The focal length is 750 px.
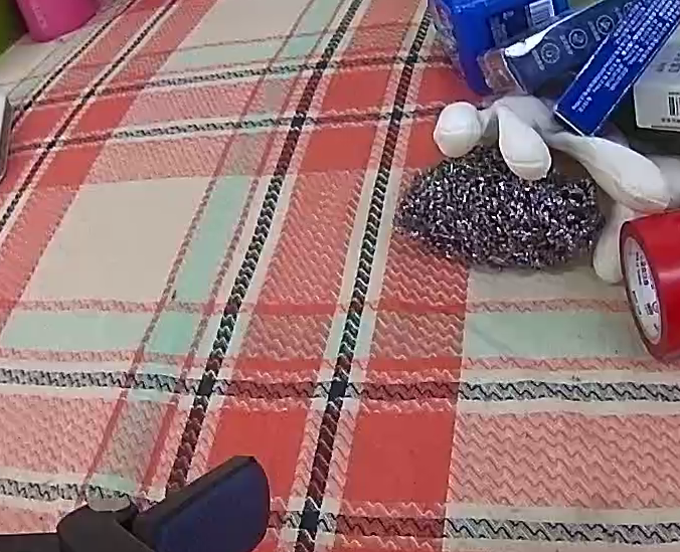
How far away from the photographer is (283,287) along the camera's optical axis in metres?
0.300

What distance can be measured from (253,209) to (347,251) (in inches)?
2.25

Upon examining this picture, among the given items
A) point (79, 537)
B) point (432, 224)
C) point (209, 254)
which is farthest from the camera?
point (209, 254)

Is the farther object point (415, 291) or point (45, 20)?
point (45, 20)

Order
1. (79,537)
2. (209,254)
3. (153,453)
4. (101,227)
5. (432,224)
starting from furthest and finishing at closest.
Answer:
(101,227) → (209,254) → (432,224) → (153,453) → (79,537)

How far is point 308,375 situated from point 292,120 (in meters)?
0.163

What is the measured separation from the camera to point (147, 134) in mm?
401

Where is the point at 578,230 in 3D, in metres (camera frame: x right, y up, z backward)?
(0.082, 0.016, -0.248)

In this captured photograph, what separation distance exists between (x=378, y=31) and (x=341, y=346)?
0.228 m

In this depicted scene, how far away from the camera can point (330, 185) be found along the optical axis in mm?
338

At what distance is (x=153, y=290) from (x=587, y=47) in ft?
0.696

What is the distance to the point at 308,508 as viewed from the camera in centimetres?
22.5

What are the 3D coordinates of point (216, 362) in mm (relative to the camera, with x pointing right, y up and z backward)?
(-47, -32, -278)

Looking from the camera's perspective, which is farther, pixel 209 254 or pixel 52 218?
pixel 52 218

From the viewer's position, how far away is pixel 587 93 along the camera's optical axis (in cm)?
24.9

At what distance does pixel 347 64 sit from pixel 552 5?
121mm

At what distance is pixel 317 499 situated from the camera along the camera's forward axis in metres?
0.227

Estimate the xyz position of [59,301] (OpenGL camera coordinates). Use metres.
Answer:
(-0.128, -0.011, -0.322)

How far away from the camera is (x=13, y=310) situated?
325 millimetres

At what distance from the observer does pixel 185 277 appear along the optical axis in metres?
0.315

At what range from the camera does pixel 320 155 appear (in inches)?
13.97

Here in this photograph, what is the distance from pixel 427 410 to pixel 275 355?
0.210ft

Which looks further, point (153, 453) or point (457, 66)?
point (457, 66)
